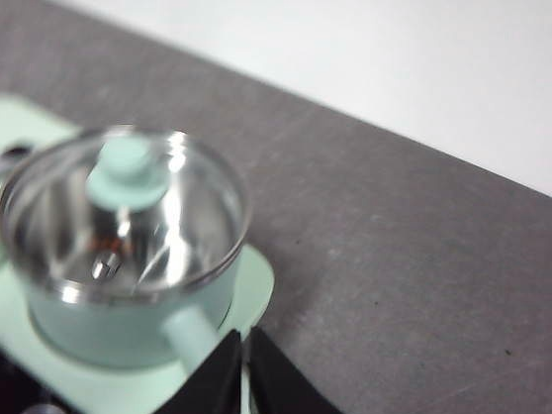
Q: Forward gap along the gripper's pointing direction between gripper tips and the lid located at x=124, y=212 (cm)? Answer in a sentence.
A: The remaining forward travel before the fingers are even with the lid located at x=124, y=212 is 17.0 cm.
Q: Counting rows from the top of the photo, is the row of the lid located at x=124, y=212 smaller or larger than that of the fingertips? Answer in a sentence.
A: The row number is smaller for the lid located at x=124, y=212.
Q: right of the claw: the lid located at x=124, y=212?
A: Nope.
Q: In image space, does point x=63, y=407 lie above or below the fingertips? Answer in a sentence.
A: Point x=63, y=407 appears below the fingertips in the photo.
